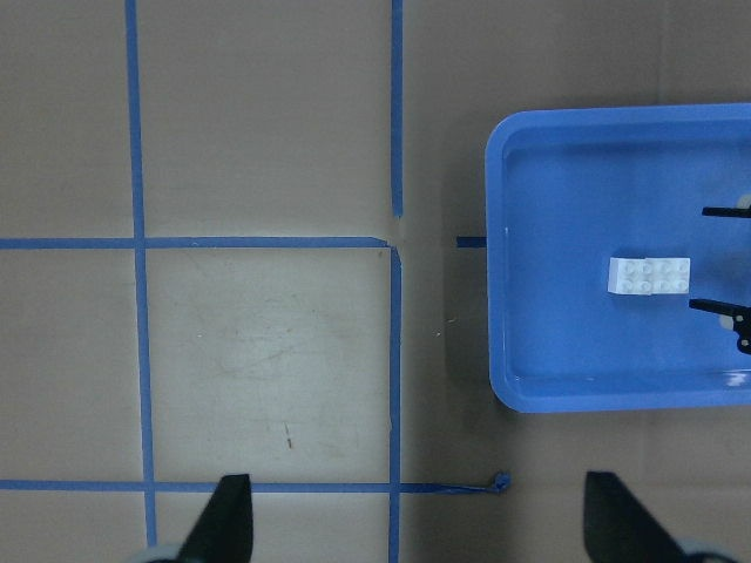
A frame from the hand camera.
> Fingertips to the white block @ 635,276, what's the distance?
16 inches
